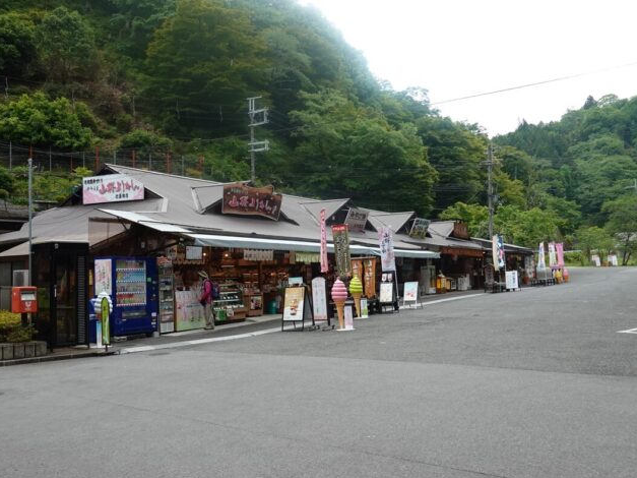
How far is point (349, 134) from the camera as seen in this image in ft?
160

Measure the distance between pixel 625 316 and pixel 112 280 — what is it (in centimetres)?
1425

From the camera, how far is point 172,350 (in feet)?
45.3

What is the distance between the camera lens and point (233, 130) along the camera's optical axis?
1959 inches

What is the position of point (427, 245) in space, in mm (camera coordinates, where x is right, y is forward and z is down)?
(6284, 33291, 396)

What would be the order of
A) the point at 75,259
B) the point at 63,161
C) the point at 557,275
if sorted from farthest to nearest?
1. the point at 557,275
2. the point at 63,161
3. the point at 75,259

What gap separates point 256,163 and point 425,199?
16361mm

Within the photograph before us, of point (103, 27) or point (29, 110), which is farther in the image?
point (103, 27)

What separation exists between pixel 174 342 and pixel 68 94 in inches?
1487

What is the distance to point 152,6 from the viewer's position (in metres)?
55.1

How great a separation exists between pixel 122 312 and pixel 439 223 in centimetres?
2986

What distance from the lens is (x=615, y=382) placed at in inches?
310

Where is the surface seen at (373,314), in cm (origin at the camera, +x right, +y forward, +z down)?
(212, 2215, 294)

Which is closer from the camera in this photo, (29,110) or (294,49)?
(29,110)

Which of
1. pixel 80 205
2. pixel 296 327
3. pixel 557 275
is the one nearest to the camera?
pixel 296 327

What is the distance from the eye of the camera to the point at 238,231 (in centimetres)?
2040

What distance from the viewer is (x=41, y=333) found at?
13.8 meters

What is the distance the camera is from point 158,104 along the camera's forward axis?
4924 centimetres

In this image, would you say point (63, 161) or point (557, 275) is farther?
point (557, 275)

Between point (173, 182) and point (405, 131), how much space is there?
3339 centimetres

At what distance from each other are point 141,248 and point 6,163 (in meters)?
21.6

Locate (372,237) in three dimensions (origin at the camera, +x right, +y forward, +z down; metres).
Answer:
(3.01, 32.18, -0.07)

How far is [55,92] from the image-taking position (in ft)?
148
